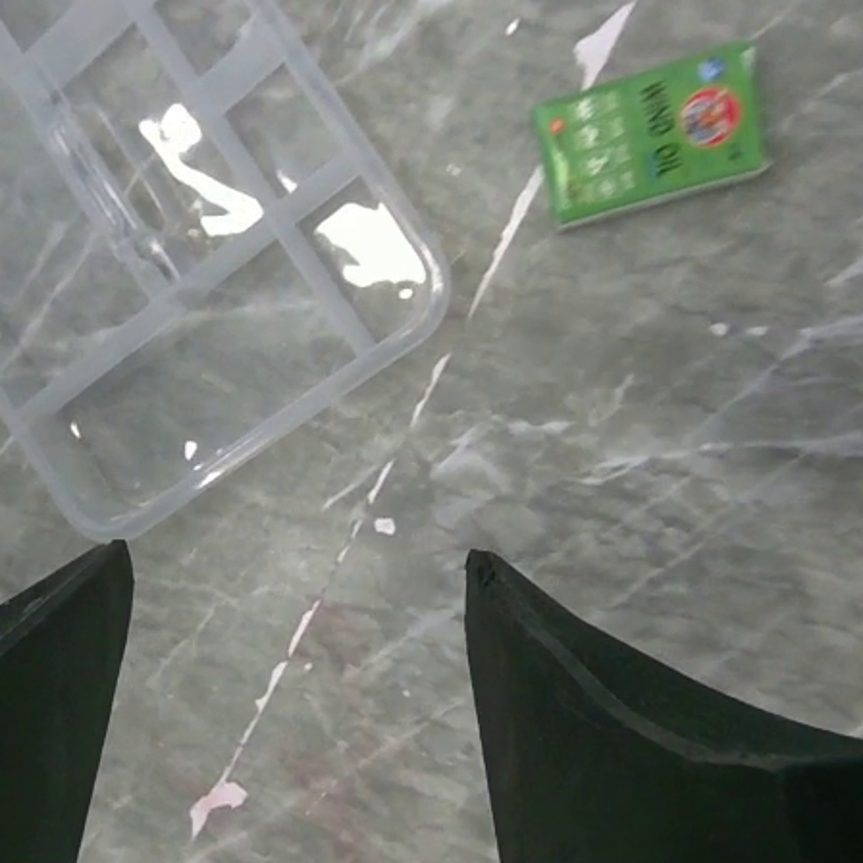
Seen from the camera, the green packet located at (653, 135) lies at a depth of 230 mm.
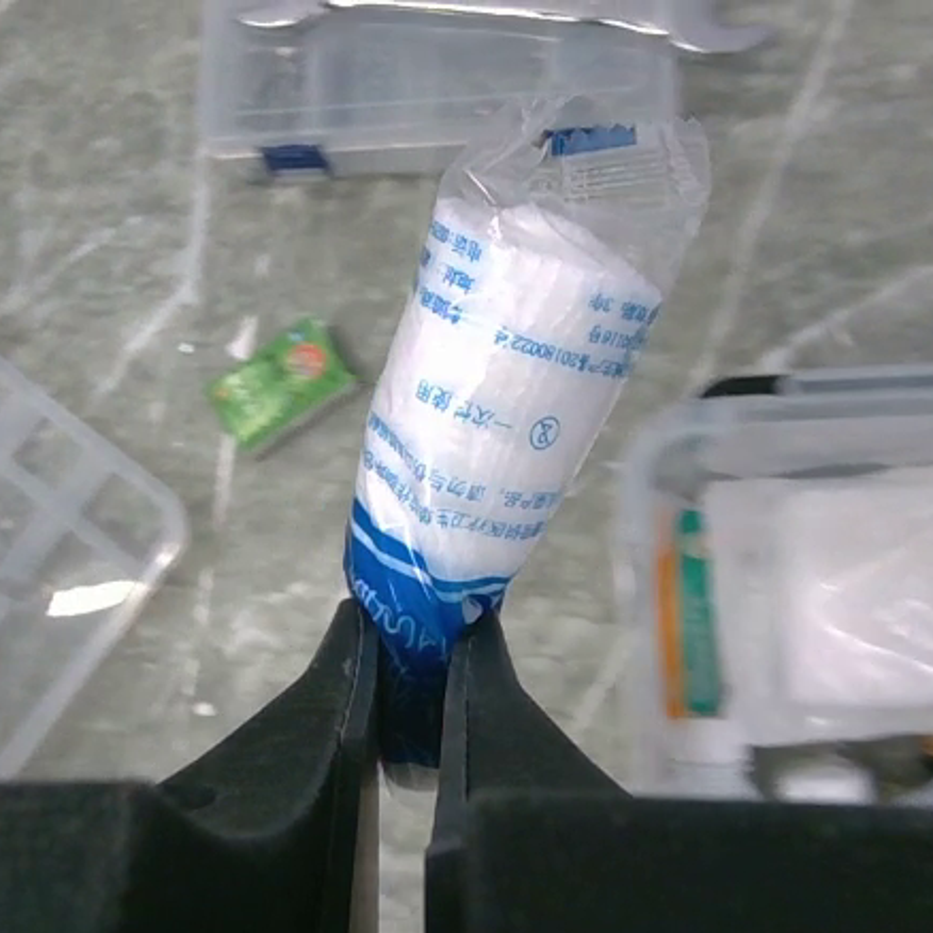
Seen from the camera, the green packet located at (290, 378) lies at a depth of 396 mm.
